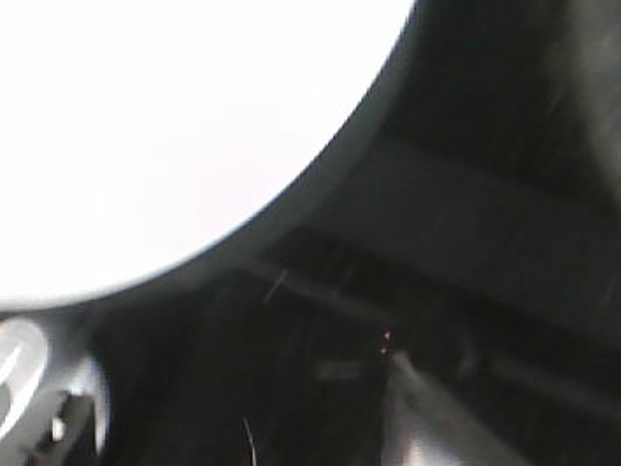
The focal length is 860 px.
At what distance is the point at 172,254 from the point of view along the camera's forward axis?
201 mm

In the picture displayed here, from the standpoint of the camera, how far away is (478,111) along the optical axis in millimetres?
218

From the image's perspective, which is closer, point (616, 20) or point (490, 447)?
point (490, 447)

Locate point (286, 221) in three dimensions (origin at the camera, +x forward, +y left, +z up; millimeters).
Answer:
(218, 6, 3)

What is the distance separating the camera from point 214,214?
0.203 m

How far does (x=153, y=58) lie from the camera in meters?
0.221

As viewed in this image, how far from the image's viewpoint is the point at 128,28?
225mm

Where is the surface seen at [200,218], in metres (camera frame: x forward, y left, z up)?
(0.203, 0.026, 0.004)

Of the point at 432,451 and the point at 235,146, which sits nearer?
the point at 432,451

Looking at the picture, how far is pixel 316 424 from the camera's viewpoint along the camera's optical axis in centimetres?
21.0

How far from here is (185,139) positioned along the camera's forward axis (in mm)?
211

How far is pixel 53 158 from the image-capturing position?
0.216 metres

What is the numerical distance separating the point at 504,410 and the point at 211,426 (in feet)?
0.227

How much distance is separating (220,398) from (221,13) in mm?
98

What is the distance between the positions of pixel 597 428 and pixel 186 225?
0.340 ft

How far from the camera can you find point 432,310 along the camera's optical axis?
211 millimetres

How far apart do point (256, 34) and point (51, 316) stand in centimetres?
8.7

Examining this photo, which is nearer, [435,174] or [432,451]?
[432,451]

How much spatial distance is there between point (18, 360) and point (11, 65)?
0.089 m

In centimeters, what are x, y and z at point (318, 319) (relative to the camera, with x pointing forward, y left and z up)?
(21.4, -0.2, -2.1)

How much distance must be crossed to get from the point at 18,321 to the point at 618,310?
137 millimetres
